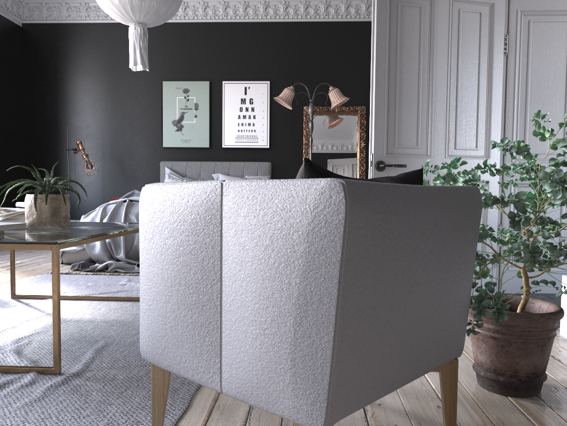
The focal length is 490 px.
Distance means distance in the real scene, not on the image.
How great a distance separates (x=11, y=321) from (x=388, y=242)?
8.60 feet

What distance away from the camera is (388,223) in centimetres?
110

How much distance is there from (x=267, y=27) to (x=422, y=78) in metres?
4.83

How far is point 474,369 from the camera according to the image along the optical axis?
2007mm

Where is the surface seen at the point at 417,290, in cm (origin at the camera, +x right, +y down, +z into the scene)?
(33, 17, 122)

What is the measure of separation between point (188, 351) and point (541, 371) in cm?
139

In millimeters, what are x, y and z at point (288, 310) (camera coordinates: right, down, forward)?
(12, 195, 1090)

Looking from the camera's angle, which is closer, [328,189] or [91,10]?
[328,189]

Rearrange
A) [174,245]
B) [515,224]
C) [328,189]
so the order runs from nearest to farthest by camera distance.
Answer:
[328,189], [174,245], [515,224]

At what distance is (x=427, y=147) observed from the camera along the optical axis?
12.0 feet

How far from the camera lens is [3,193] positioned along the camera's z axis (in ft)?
24.9

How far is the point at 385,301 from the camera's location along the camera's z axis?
112cm

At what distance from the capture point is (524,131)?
12.6 ft

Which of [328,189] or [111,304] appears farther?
[111,304]

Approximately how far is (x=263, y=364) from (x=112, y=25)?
320 inches

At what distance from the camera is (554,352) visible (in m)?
2.46

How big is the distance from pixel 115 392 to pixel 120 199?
4.08 m

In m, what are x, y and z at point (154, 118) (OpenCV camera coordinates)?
(-2.10, -1.69, 7.99)

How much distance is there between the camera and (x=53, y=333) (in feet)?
6.73

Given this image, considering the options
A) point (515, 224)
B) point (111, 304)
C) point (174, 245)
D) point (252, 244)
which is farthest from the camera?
point (111, 304)

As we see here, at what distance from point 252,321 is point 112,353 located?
1.45 meters

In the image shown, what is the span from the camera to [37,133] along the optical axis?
810cm

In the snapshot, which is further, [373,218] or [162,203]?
[162,203]
